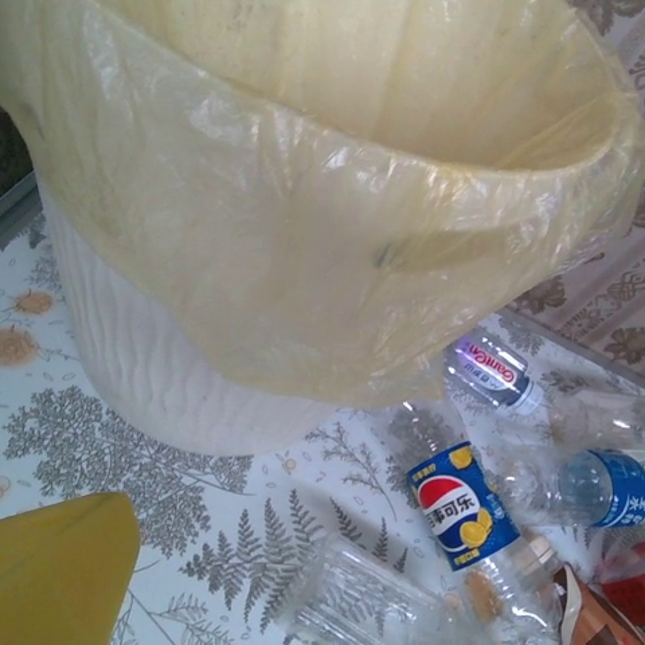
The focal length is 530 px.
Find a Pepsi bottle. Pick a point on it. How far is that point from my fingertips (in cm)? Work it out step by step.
Where the fingertips would meet: pixel (396, 514), depth ~ 9.4 cm
Pepsi bottle: pixel (505, 581), depth ~ 36.0 cm
Forward = object depth - fingertip depth = 36.0 - 9.4 = 26.6 cm
Right of the fingertips ~ 8.1 cm
Down from the fingertips ~ 14.4 cm
Straight-line distance = sqrt(forward**2 + right**2 + down**2) = sqrt(26.6**2 + 8.1**2 + 14.4**2) = 31.3 cm
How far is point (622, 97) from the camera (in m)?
0.228
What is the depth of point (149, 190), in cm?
15.1
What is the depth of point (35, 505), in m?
0.314
